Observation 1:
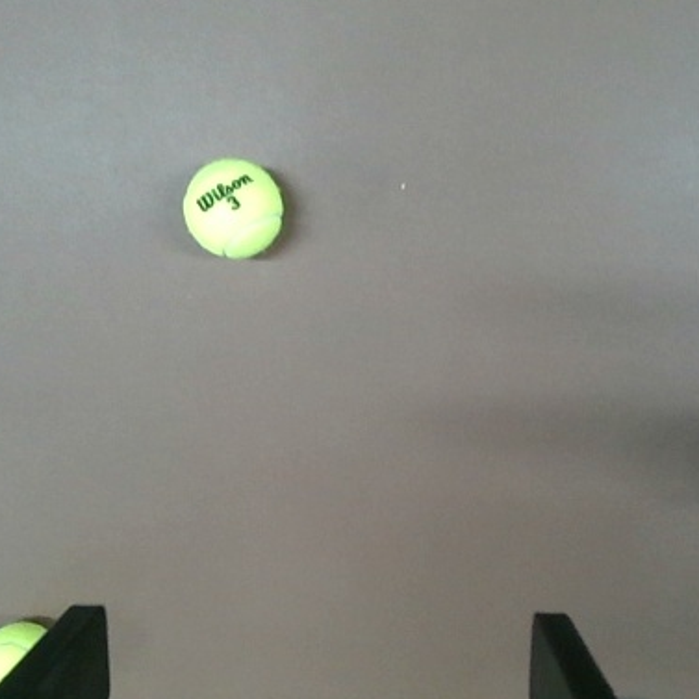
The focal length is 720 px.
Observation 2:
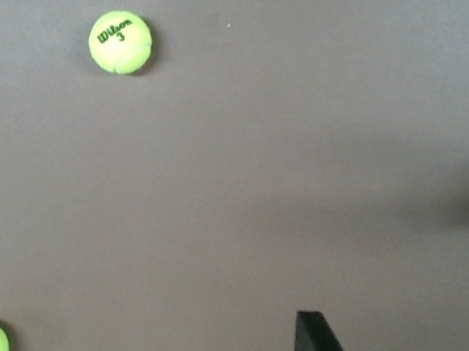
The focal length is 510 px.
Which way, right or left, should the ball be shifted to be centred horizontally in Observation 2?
right
